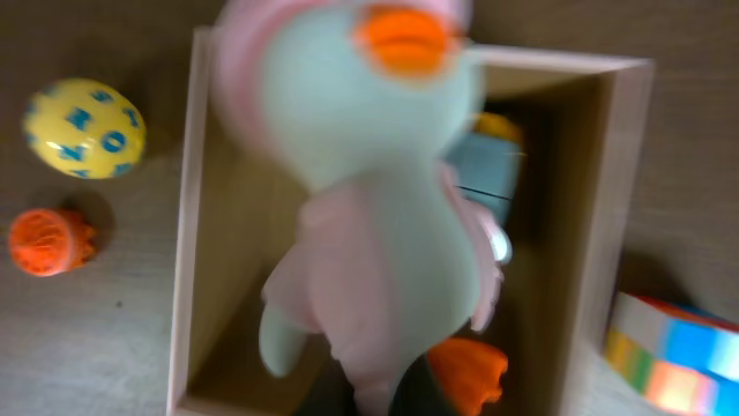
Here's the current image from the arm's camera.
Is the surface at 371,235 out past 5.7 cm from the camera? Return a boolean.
true
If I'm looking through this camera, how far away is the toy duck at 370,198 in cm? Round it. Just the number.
7
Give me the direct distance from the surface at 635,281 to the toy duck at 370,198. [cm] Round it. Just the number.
25
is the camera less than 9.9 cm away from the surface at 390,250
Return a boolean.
true
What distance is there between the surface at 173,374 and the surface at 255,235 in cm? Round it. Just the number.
10
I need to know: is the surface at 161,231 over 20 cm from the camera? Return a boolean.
true
